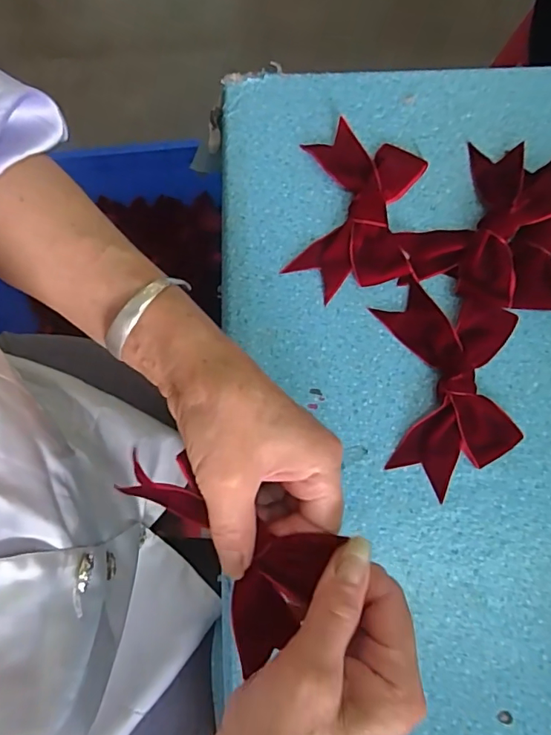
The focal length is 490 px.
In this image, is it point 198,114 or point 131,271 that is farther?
point 198,114

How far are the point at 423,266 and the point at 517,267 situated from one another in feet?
0.219

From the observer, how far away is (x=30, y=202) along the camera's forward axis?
0.869 feet

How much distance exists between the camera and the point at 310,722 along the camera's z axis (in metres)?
0.202

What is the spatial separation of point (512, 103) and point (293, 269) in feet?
0.763

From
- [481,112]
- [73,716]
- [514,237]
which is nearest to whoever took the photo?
[73,716]

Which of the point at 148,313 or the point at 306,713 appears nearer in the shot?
the point at 306,713

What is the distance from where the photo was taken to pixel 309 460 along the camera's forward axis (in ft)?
0.801

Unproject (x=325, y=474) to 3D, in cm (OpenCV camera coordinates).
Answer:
(2.5, 5.3, 24.6)

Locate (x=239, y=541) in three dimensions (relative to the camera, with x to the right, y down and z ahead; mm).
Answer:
(-18, 87, 248)

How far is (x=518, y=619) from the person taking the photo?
314mm

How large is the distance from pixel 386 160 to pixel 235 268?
0.481ft

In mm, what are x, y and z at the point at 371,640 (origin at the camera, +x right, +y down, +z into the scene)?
(44, 125, 228)

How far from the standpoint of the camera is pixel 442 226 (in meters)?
0.382

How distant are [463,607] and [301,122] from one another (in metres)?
0.377

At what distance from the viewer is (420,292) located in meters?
0.365

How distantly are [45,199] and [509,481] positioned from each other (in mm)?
336

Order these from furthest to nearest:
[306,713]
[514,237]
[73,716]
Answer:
[514,237] > [73,716] > [306,713]

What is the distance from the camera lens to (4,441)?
0.663ft

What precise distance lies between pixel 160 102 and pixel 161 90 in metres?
0.032

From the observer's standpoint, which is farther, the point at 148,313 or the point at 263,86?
the point at 263,86

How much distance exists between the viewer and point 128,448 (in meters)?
0.416

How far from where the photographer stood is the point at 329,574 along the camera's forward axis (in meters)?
0.238
